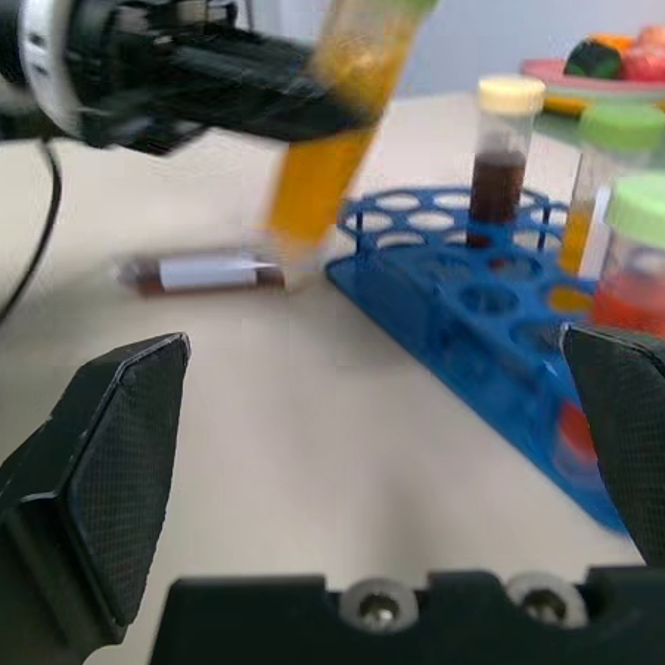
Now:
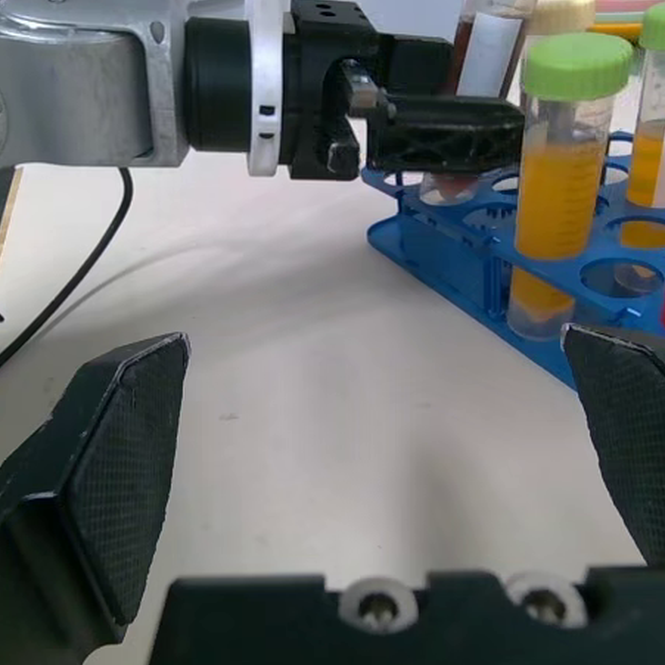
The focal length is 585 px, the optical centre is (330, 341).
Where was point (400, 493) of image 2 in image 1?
[337, 512]
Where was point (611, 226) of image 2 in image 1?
[541, 289]
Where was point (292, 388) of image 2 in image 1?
[245, 408]
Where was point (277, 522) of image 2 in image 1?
[223, 532]
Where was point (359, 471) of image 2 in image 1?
[301, 489]
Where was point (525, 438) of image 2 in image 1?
[452, 471]
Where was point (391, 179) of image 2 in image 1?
[352, 221]
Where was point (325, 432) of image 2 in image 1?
[272, 452]
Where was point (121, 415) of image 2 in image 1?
on the gripper
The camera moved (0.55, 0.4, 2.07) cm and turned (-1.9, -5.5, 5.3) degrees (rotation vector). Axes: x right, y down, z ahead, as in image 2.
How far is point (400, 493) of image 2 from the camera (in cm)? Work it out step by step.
Same point in image 1: (337, 512)
Lens distortion: small
With the camera's turn undone = (337, 512) rotated by (1.9, 5.5, -5.3) degrees = (408, 488)
Shift in x = 408 − 400 = 8 px, too small to triangulate
Depth ≈ 19.5 cm
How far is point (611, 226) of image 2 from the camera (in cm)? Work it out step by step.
Same point in image 1: (541, 289)
Lens distortion: small
With the camera's turn undone = (541, 289) rotated by (1.9, 5.5, -5.3) degrees = (601, 244)
Shift in y = 244 − 226 = 18 px
Pixels from centre = 244 − 341 = -97 px
Depth = (focal length × move down − pixels from centre × move ahead) / shift = (585 × 0.4 − (-97) × 2.07) / 18 = (234 − (-200.79)) / 18 = 434.79 / 18 = 24.2 cm
